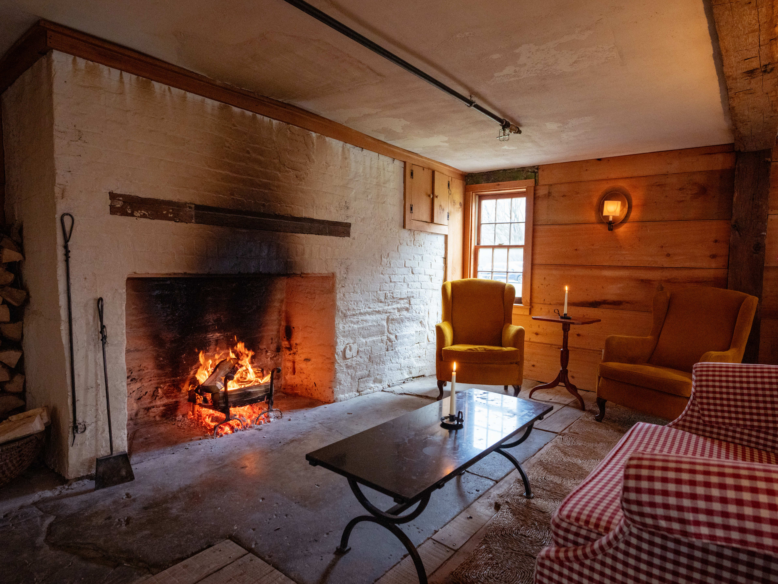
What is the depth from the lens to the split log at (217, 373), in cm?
342.0
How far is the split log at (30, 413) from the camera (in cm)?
247.3
